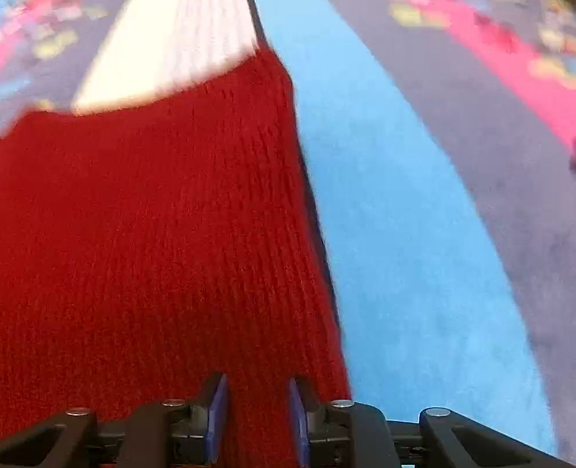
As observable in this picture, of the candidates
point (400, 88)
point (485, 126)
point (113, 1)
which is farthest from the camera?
point (113, 1)

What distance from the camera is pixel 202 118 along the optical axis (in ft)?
0.893

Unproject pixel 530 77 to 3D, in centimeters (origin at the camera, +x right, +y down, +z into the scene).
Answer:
(25.6, -17.1, 38.8)

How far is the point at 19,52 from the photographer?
0.573 metres

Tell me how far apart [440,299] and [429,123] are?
0.535 feet

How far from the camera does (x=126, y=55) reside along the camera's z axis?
1.523 ft

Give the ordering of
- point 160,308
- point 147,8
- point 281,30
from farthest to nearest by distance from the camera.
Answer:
point 147,8, point 281,30, point 160,308

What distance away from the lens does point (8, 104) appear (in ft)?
1.427

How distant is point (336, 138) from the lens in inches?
12.14

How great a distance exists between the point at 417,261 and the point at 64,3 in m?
0.912

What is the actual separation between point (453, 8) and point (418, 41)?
174 millimetres

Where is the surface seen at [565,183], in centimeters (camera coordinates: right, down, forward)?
(20.5, -4.3, 27.2)

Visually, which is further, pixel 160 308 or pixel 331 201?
pixel 331 201

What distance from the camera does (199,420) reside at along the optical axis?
0.299 ft

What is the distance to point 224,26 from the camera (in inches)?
19.23

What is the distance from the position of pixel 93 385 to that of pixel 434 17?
1.845 feet

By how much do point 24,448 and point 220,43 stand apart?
46.1 centimetres

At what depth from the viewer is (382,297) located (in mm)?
218

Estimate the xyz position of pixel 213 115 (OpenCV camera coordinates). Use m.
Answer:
(-0.048, -0.078, 0.274)

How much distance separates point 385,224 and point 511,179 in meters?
0.108

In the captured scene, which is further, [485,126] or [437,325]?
[485,126]

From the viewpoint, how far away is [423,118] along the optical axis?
32.5cm

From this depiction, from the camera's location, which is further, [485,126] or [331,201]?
[485,126]
